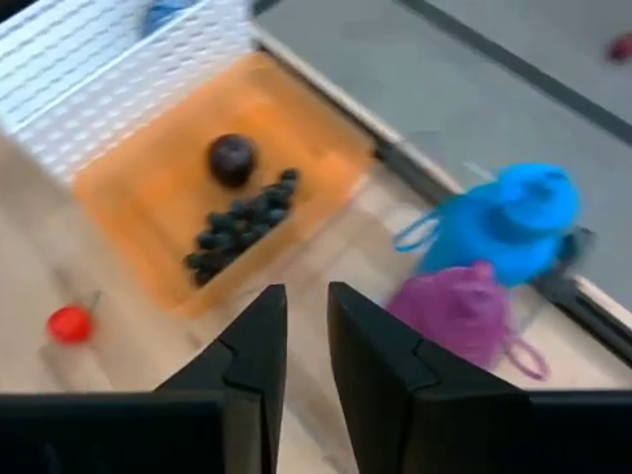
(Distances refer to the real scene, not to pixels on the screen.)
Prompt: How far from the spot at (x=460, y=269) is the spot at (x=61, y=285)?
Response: 0.40 m

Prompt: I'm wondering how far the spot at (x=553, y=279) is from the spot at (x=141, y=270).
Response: 0.40 m

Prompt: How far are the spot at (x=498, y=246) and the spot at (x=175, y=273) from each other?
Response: 0.30 m

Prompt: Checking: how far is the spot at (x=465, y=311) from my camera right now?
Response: 0.24 m

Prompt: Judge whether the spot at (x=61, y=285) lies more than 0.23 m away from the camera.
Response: Yep

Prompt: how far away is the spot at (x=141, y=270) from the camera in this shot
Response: 0.42 m

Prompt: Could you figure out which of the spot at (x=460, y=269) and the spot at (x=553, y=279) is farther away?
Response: The spot at (x=553, y=279)

